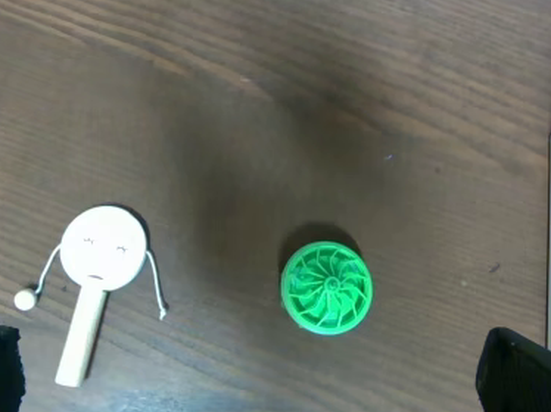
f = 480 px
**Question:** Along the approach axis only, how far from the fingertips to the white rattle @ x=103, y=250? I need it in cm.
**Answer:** 16.6 cm

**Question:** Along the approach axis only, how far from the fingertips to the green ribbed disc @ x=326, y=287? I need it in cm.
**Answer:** 14.3 cm

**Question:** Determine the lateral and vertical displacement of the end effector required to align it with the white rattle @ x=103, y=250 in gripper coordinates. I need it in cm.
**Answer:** left 8.2 cm, down 8.7 cm

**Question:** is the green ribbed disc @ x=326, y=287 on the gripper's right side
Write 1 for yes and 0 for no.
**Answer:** 1

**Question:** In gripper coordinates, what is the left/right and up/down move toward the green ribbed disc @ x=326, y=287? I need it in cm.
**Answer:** right 4.6 cm, down 9.6 cm

